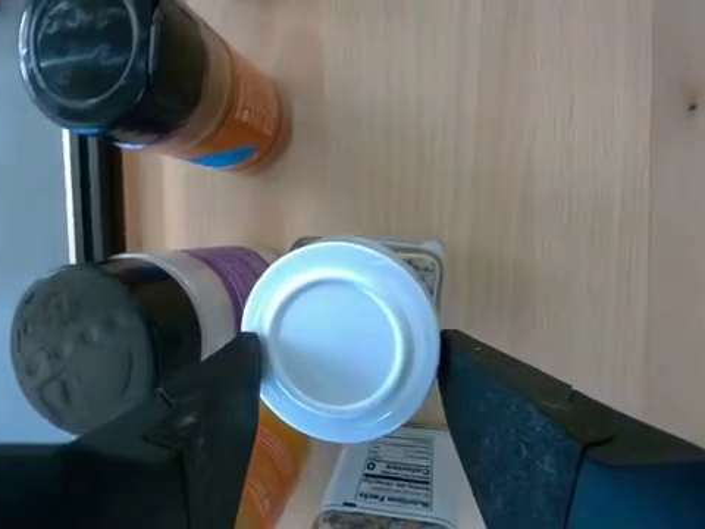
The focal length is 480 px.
With the black-capped orange jar near (131,81) as the reference, the white-capped spice jar near (342,341) lies to the right in the picture.
In this picture, the white-capped spice jar near (342,341) is positioned, with respect to the black-capped purple jar near (88,350), to the right.
The answer for where the black-capped purple jar near (88,350) is vertically in the image relative to the black-capped orange jar near (131,81) is down.
the on-screen vertical direction for getting the white-capped spice jar near (342,341) to the black-capped orange jar near (131,81) is up
